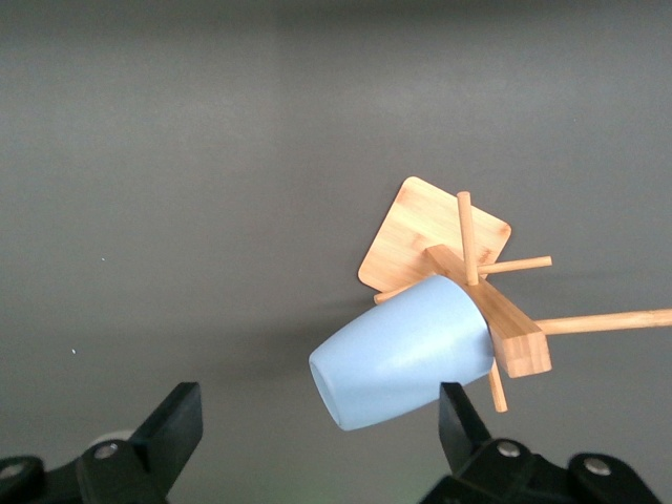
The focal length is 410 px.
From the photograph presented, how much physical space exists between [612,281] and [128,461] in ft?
2.056

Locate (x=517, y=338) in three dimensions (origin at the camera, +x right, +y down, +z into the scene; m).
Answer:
(0.102, 0.049, 0.232)

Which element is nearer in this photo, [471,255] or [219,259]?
[471,255]

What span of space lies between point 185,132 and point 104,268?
9.25 inches

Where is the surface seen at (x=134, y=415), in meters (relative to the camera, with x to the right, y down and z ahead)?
(-0.318, 0.252, 0.628)

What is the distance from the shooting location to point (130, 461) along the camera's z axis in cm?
10.1

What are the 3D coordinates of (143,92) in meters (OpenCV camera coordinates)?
(-0.272, -0.223, 0.560)

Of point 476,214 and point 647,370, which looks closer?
point 476,214

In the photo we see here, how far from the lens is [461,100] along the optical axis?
53.6cm

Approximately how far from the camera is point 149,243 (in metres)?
0.589

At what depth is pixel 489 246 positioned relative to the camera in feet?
1.754

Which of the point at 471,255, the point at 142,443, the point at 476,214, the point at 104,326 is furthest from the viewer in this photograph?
the point at 104,326

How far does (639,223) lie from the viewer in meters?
0.543

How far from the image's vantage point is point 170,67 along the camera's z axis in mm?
553

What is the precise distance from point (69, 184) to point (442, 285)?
0.566m

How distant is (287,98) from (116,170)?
267 mm

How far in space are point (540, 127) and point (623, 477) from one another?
533 millimetres

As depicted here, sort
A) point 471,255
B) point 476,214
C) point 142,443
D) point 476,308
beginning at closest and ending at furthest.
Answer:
point 142,443
point 476,308
point 471,255
point 476,214

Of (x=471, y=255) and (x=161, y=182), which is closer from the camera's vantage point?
(x=471, y=255)

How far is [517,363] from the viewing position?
0.767 feet

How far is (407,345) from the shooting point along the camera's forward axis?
0.260 metres

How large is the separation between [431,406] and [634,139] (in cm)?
45.9

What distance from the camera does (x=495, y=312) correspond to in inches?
10.70
